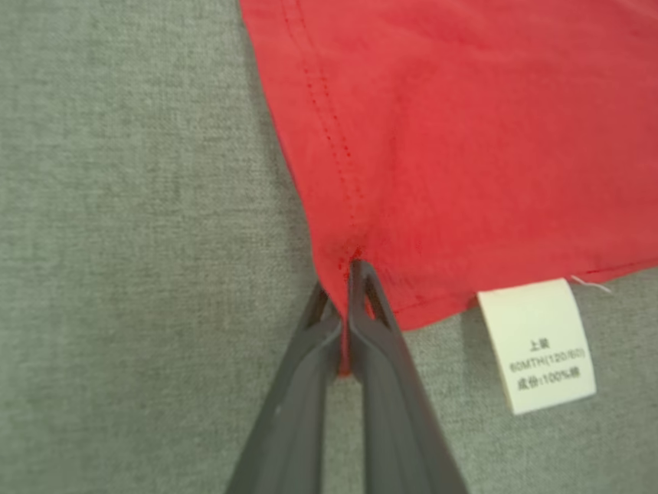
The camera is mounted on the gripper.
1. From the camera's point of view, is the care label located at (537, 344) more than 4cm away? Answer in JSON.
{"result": true}
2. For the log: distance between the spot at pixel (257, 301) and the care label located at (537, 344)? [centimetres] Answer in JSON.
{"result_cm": 7}
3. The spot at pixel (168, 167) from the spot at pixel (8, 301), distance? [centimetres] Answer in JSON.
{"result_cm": 4}
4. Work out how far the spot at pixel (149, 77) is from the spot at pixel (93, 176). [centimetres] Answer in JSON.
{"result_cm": 3}
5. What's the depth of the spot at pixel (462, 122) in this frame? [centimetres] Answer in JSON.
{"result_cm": 11}
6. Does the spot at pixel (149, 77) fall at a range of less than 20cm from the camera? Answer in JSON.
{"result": true}
